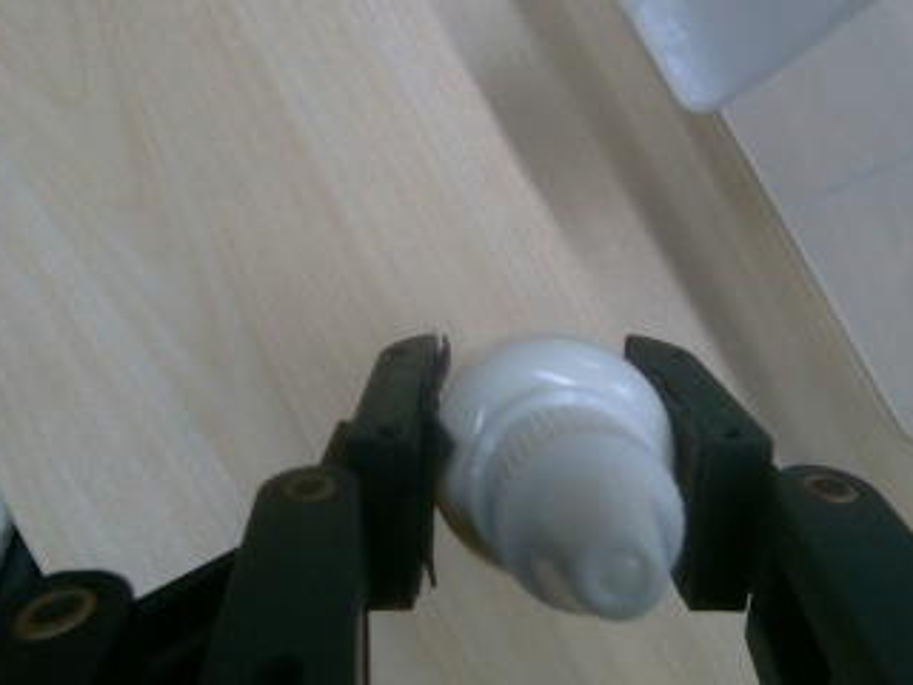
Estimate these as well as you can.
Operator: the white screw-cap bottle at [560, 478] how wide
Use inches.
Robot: 1.2 in
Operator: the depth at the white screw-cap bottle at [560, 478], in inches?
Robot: 2.7 in
